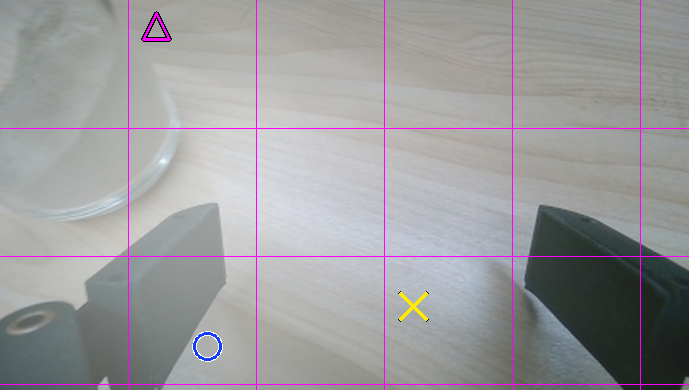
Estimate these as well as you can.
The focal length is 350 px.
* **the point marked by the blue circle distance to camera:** 8.0 cm
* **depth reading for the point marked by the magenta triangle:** 14.7 cm
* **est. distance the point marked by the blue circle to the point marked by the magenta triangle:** 13.4 cm
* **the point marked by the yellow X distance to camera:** 8.2 cm
